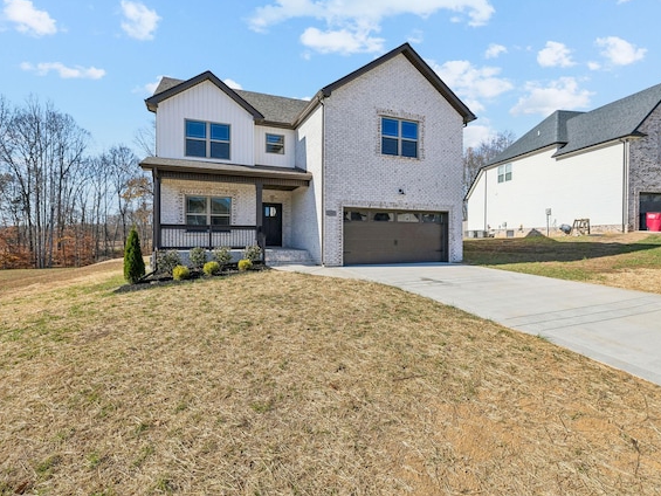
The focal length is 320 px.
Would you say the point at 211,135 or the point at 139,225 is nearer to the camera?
the point at 211,135

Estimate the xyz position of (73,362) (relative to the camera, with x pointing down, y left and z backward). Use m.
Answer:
(1.48, 3.35, -4.11)

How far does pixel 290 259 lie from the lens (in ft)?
42.4

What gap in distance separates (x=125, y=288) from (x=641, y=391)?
10.3 metres

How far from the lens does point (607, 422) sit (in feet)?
10.3

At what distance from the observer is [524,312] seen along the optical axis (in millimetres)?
6545

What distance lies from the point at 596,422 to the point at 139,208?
40282mm

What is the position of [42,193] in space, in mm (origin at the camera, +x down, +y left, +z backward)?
(-4990, 26354, -28802)

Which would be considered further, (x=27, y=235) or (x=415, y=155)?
(x=27, y=235)

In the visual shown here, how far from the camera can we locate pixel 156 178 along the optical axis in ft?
37.0

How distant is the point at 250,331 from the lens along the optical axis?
507 centimetres

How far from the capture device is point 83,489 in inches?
87.8

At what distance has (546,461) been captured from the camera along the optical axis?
263cm

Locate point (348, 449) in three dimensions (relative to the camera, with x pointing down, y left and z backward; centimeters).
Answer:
(165, -14, -267)

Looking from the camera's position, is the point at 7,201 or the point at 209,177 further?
the point at 7,201

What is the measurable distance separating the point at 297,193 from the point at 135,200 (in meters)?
28.2

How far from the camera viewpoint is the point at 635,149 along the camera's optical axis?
19915 mm

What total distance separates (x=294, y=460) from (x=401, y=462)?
0.84m

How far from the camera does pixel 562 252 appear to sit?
16044 mm

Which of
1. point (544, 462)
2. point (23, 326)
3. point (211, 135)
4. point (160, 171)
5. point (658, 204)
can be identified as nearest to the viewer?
point (544, 462)

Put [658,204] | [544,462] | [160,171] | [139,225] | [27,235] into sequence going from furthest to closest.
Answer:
[139,225]
[27,235]
[658,204]
[160,171]
[544,462]

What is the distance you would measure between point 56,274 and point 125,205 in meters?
22.3

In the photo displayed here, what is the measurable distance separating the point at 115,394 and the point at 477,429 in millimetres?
3631
